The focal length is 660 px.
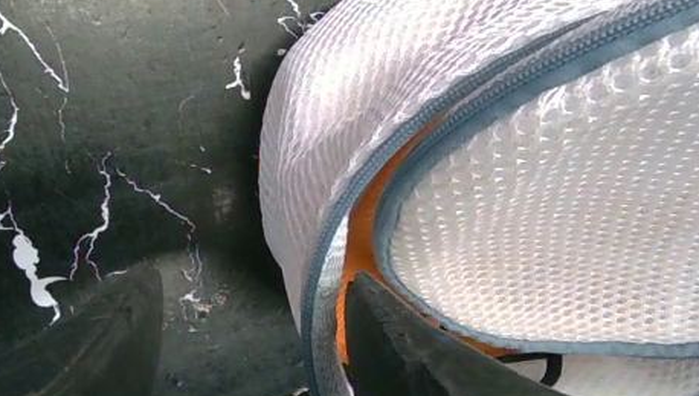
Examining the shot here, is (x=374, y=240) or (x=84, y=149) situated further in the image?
(x=84, y=149)

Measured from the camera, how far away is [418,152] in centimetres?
13.7

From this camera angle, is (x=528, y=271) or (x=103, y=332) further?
(x=528, y=271)

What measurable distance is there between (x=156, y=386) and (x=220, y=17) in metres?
0.144

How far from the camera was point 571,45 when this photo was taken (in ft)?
0.395

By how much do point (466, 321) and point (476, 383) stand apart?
0.352ft

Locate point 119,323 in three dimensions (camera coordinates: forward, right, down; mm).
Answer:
(103, -37, 20)

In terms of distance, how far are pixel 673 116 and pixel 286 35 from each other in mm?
156

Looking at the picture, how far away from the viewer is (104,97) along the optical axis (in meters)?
0.228

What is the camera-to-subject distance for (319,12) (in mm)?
255

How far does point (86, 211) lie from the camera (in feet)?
0.759

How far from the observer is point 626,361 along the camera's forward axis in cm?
22.2

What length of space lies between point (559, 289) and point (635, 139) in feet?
0.213

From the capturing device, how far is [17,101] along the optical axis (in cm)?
21.6

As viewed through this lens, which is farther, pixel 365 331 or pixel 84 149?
pixel 84 149

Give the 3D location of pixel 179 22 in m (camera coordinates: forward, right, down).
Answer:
(0.234, -0.062, -0.064)

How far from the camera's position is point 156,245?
9.60 inches
